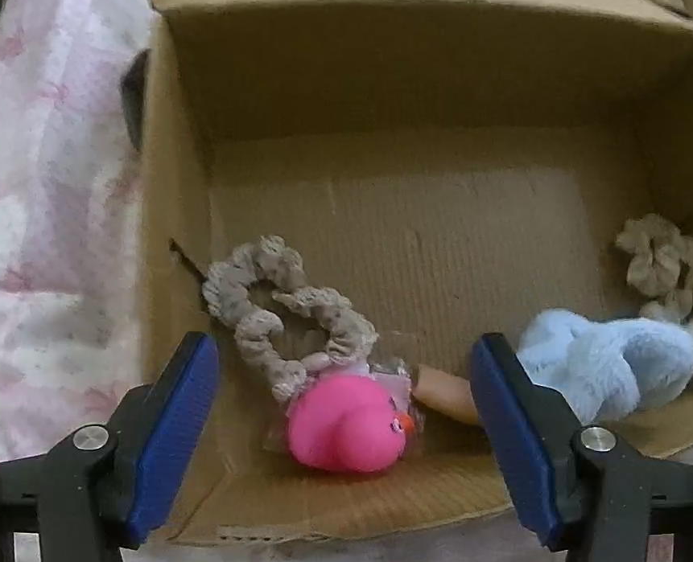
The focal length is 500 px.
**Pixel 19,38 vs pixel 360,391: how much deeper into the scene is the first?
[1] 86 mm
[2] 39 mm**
1

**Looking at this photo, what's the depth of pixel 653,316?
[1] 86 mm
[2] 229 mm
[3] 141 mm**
2

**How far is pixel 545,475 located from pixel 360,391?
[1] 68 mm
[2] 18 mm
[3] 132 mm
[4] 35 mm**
3

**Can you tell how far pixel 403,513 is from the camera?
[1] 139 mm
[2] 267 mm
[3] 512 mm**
1

